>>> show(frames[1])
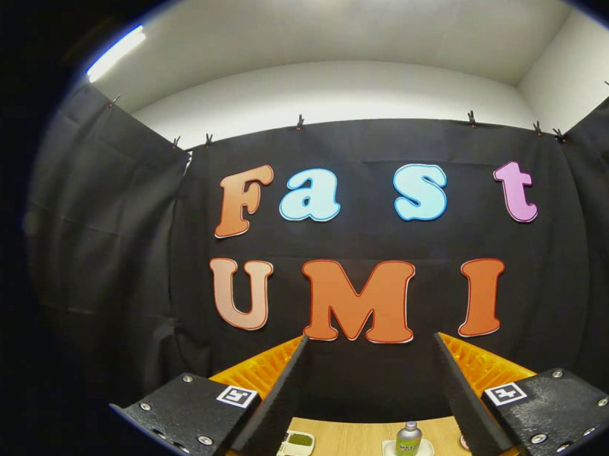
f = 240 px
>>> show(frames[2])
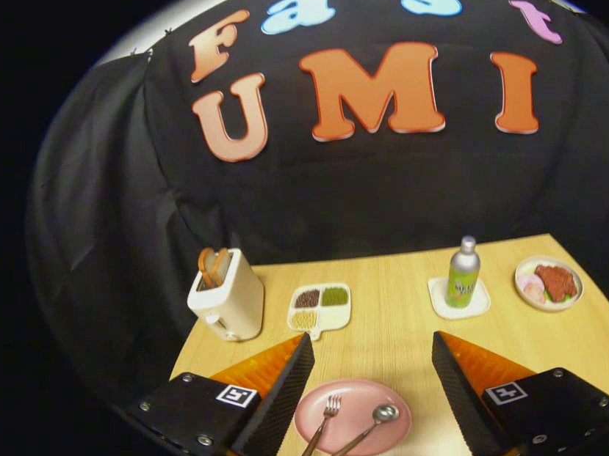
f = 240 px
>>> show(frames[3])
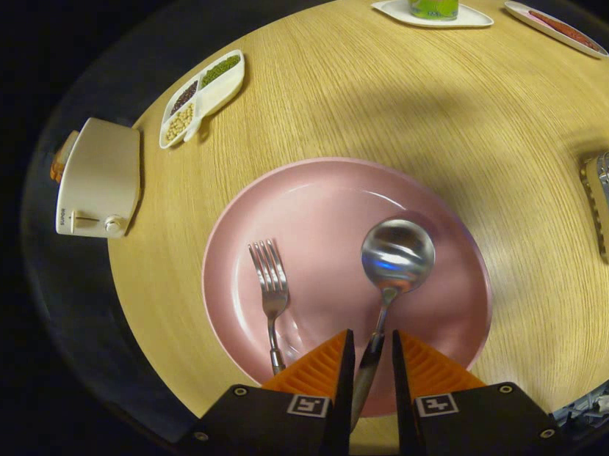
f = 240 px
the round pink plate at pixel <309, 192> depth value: 17 centimeters.
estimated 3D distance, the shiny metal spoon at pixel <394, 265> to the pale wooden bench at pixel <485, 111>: 16 centimeters.
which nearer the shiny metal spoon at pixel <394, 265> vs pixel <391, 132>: The shiny metal spoon at pixel <394, 265>.
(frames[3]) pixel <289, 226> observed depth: 19 centimeters.
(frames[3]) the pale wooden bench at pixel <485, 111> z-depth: 13 centimeters.
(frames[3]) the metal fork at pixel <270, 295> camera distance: 19 centimeters.
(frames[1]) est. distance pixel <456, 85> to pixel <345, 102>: 78 centimeters.
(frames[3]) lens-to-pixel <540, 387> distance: 9 centimeters.
